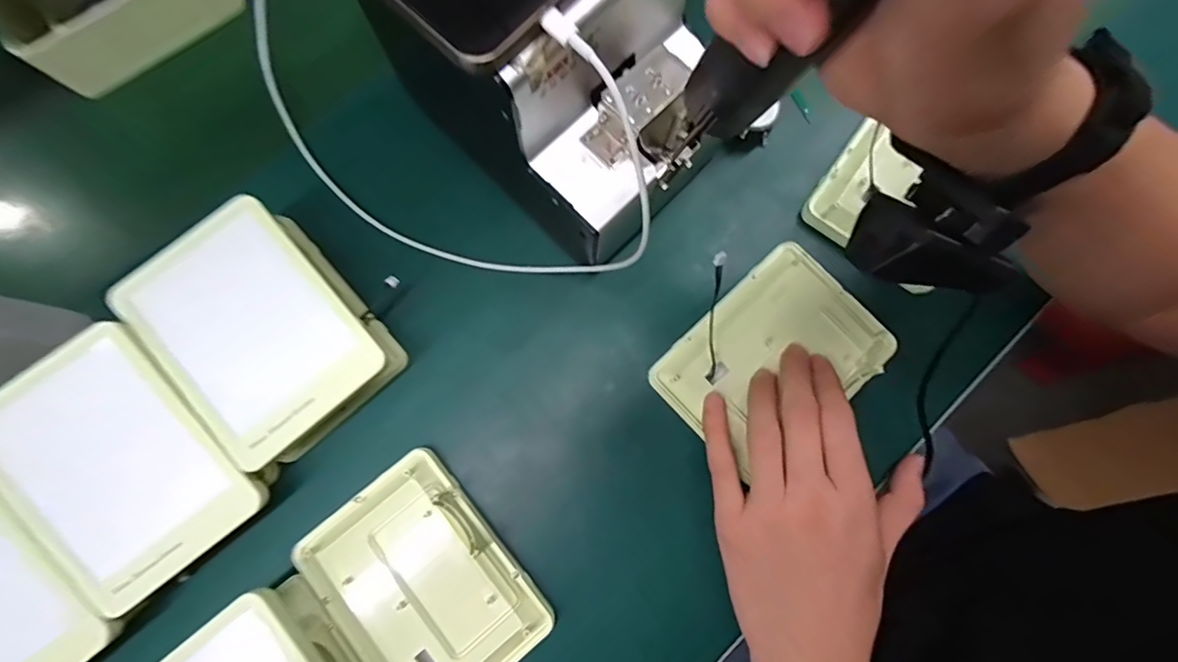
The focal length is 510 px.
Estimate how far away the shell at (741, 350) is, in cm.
32.6
